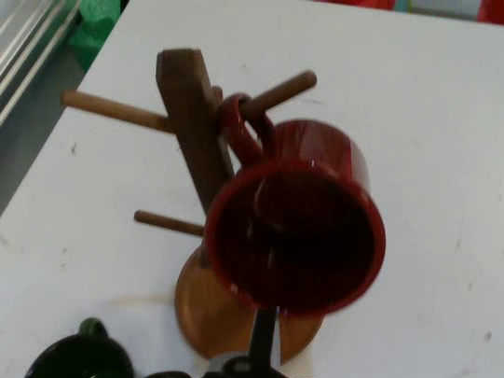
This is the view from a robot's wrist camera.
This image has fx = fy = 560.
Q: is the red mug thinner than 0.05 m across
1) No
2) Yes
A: 1)
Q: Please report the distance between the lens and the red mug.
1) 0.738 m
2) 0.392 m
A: 2)
